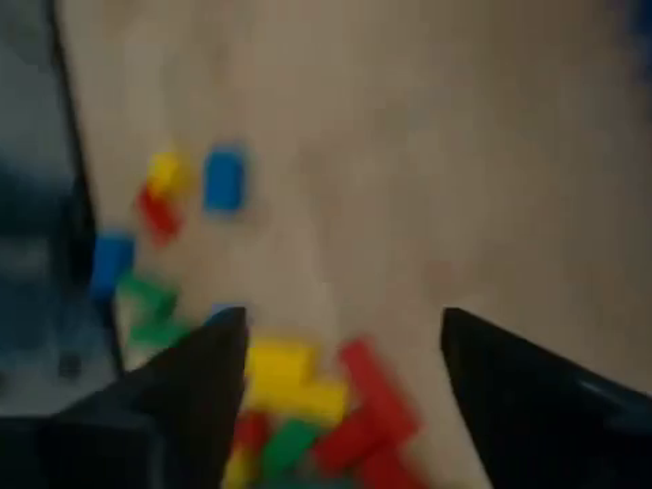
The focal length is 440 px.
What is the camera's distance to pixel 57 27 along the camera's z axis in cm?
51.4

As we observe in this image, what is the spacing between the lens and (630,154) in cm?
33.7

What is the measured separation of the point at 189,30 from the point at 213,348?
0.469 m

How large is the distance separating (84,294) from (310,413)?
0.283m

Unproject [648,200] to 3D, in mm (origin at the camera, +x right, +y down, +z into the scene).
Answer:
(236, -32, 334)

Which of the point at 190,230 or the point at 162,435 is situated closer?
the point at 162,435

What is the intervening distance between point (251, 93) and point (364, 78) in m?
0.113

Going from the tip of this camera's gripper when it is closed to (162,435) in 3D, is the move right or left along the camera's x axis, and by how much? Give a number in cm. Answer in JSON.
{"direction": "left", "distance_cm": 2.6}

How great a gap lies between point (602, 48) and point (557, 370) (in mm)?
364

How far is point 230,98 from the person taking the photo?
0.440 meters

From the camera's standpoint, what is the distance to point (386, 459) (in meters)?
0.367

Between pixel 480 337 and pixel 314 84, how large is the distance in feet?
1.212

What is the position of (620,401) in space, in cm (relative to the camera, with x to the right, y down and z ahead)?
(4.1, 2.2, 6.4)

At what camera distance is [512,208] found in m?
0.360

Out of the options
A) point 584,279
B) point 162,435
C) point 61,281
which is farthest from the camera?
point 61,281

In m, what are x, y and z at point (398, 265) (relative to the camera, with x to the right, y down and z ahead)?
(0.062, 0.018, 0.385)

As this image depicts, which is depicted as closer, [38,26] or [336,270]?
[336,270]

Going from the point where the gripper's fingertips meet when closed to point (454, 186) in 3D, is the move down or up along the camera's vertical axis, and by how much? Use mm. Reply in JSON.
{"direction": "up", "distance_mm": 67}

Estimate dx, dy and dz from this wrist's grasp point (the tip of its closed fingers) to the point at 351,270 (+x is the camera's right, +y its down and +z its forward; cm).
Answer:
(1.7, 0.5, 28.8)

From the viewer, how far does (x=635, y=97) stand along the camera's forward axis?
338 millimetres

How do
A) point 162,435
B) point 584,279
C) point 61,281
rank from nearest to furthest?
point 162,435 → point 584,279 → point 61,281

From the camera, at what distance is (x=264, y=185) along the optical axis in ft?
1.396

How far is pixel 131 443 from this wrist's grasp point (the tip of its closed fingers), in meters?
0.067

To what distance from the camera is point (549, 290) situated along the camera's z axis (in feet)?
1.151

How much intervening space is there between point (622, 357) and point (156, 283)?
0.417 metres

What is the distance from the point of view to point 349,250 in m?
0.398
